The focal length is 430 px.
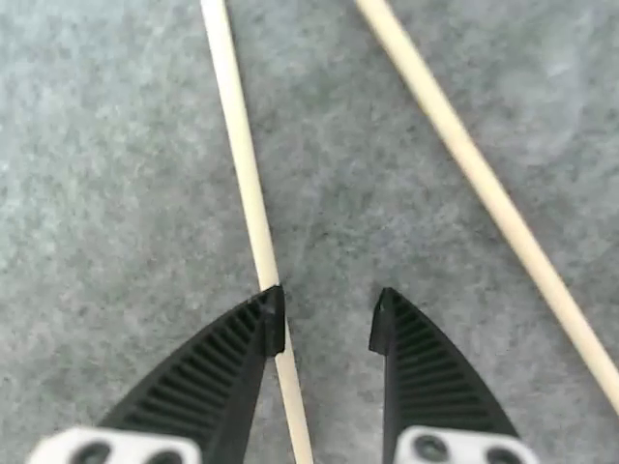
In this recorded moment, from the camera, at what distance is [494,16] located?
0.110 m

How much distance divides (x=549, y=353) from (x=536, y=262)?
0.084ft

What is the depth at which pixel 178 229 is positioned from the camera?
0.138m

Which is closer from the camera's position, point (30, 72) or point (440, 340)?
point (440, 340)

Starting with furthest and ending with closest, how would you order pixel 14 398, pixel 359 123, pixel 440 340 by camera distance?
pixel 14 398
pixel 359 123
pixel 440 340

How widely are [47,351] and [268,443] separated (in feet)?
0.281

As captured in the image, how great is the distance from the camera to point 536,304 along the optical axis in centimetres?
11.8

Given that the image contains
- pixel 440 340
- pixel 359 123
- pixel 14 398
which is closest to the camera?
pixel 440 340

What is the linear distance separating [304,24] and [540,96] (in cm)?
6.6

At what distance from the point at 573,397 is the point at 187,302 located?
0.117m

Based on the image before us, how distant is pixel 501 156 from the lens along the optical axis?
0.114m

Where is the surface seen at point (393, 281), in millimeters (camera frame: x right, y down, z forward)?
(21, 15, 128)

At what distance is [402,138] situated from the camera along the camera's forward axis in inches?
4.78

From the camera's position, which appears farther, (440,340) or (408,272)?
(408,272)

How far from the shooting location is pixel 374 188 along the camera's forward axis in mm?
125

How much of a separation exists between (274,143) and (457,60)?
0.055m

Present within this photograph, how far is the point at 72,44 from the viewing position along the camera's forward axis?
0.441 ft

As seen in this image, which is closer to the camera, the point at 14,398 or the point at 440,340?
the point at 440,340

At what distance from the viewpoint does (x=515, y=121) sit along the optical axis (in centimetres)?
11.4

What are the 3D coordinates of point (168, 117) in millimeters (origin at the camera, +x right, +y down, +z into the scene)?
(-46, -35, 133)

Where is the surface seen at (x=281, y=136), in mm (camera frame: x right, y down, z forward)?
(-11, -28, 128)

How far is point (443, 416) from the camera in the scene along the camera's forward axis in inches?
3.26

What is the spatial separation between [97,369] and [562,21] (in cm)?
17.7
